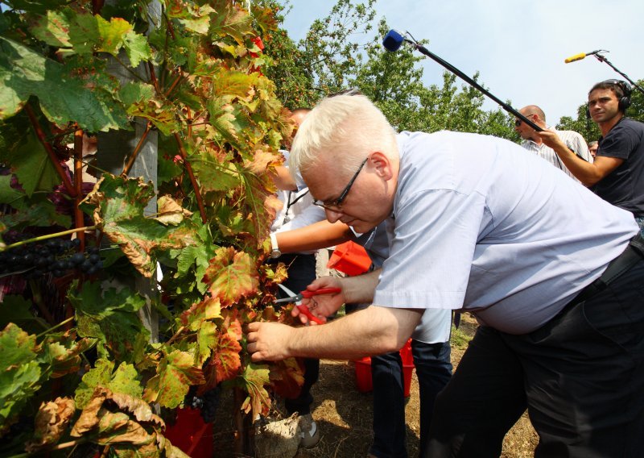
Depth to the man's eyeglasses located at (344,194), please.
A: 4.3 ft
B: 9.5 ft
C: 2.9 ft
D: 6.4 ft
A

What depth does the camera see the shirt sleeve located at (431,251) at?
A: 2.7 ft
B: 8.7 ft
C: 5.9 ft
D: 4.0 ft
D

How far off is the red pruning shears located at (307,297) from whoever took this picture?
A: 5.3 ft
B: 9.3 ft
A

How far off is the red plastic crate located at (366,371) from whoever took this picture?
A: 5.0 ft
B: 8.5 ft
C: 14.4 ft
B

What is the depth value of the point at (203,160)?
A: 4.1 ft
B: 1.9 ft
A

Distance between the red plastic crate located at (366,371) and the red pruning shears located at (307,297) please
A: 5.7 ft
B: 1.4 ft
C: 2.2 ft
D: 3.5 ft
D

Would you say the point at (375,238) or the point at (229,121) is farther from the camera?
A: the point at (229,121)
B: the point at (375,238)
B

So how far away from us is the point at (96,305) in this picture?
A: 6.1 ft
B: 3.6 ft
B

